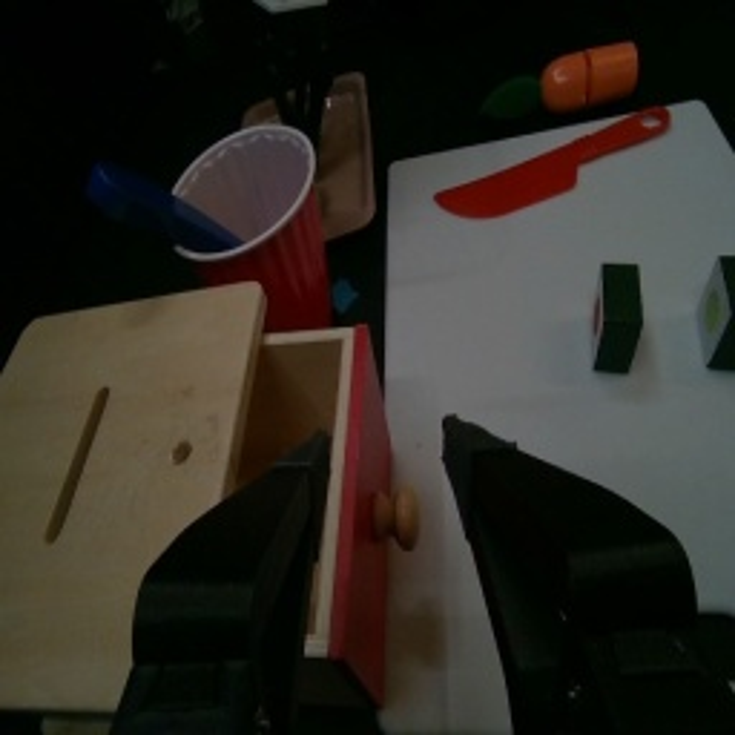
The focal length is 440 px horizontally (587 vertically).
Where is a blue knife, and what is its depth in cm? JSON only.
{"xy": [127, 196], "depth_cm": 20.5}
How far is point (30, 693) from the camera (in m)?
0.147
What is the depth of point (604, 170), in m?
0.335
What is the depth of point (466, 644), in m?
0.211
